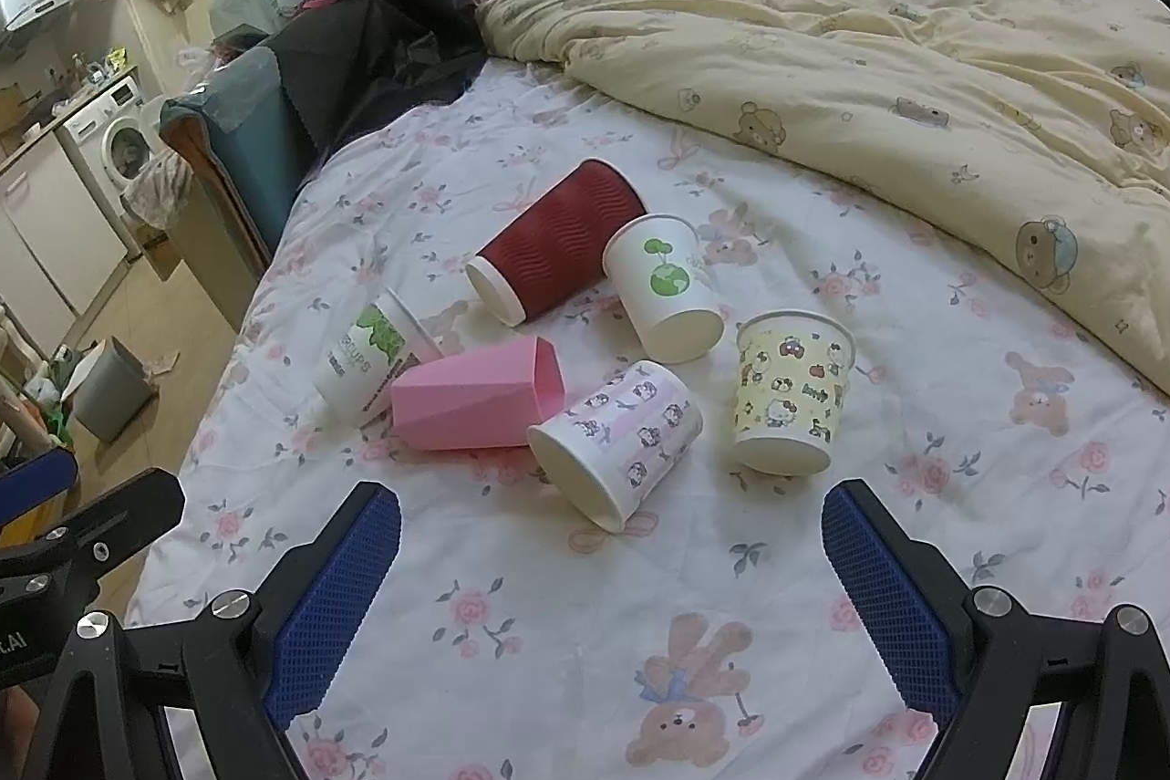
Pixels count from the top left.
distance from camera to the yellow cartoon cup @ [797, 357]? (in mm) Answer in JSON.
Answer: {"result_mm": 274}
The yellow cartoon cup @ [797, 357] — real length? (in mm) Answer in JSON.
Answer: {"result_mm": 87}
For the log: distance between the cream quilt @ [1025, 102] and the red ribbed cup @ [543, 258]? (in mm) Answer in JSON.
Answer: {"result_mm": 495}
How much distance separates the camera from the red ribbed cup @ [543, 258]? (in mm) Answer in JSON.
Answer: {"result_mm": 396}
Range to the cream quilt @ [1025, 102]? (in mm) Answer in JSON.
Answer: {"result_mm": 412}
